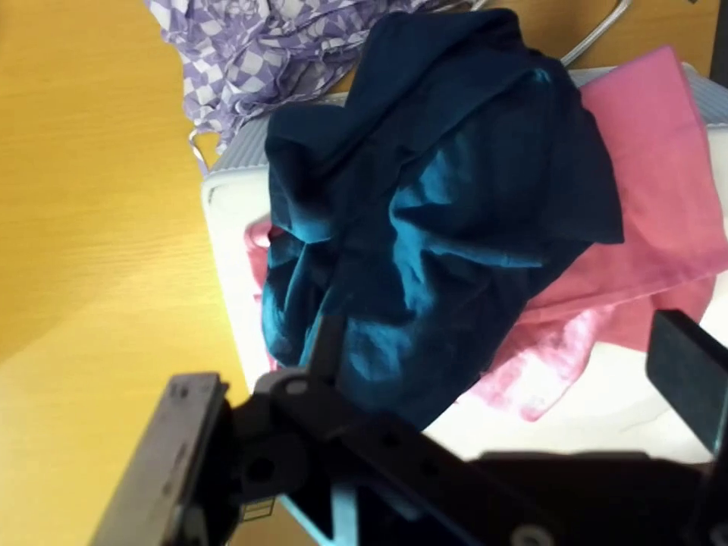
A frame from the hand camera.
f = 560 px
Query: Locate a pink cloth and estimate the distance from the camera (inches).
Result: (664, 166), 11.4 inches
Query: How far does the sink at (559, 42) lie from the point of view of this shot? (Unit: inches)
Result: No sink visible.
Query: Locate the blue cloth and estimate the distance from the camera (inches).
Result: (441, 196), 11.0 inches
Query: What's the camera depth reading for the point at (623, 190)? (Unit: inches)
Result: 11.7
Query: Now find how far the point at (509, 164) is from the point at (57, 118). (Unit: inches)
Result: 16.2
